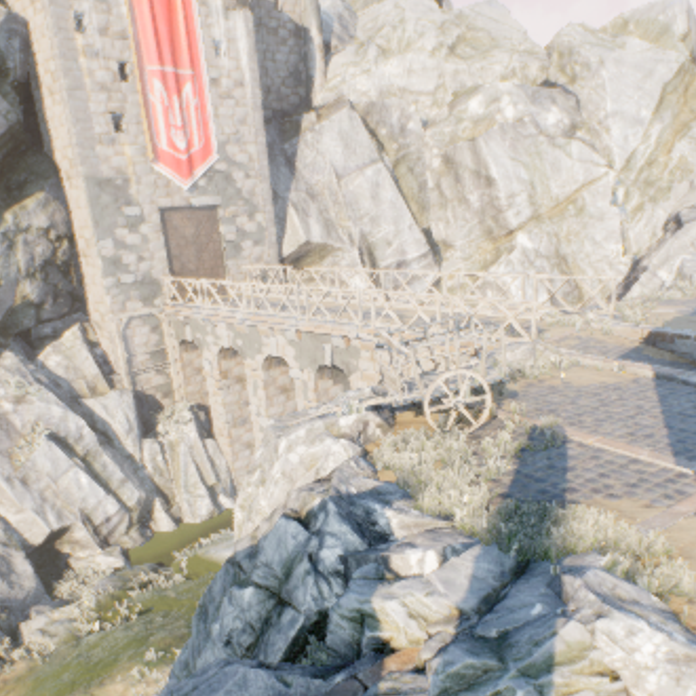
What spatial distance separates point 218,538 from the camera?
25.1 meters

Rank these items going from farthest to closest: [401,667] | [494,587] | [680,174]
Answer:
[680,174]
[494,587]
[401,667]

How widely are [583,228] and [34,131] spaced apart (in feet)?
82.9

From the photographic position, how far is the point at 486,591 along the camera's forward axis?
6.54 meters

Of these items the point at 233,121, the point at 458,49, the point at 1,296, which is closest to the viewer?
the point at 1,296

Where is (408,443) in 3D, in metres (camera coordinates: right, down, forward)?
(1.02, 1.69, 11.29)

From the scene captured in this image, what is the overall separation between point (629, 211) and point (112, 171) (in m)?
24.0

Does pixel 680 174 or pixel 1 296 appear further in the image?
pixel 680 174

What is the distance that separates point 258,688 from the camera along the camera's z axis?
5.41m

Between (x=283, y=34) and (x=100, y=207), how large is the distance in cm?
1528

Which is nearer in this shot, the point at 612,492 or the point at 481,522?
the point at 481,522

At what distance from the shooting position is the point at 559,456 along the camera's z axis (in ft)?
34.3

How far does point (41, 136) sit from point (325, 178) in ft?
44.6

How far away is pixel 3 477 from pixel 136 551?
547 cm

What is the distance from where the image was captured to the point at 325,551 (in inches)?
312

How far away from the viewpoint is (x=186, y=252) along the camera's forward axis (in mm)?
31056

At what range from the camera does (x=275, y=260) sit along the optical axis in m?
34.2

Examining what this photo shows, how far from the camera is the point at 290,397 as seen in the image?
27092mm

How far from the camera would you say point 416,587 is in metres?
6.54

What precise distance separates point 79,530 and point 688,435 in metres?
21.6

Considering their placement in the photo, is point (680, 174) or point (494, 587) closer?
point (494, 587)

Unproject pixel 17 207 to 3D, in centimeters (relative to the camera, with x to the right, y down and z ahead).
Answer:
(-1260, -509, 2714)

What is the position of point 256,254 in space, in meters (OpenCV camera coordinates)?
(-4.37, -4.20, 33.44)
